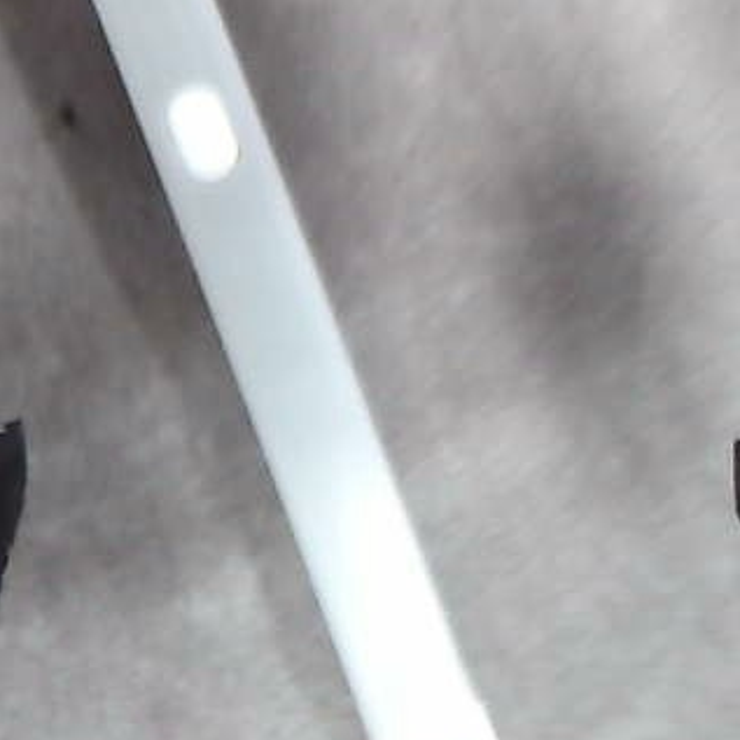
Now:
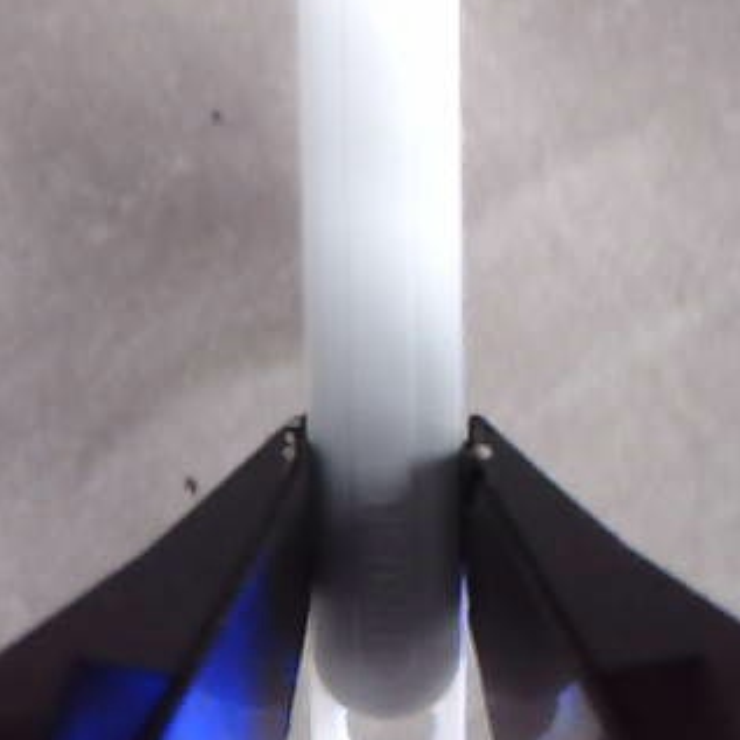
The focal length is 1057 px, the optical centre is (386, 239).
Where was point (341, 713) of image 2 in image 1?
moved
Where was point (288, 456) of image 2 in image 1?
on the gripper
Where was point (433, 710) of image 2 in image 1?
moved
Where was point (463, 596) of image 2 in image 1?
on the gripper
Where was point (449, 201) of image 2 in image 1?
moved
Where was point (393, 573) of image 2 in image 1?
moved
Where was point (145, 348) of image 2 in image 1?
out of view
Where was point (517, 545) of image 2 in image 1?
on the gripper
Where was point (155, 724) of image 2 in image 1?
on the gripper
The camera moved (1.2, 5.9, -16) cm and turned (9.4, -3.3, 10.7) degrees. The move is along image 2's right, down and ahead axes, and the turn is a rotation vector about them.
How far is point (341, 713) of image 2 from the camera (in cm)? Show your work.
Match in image 1: it moved, so can't triangulate
Depth by eye ≈ 12.3 cm
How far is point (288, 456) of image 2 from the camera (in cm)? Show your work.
Match in image 1: it moves with the camera, so can't triangulate
Depth by eye ≈ 11.8 cm
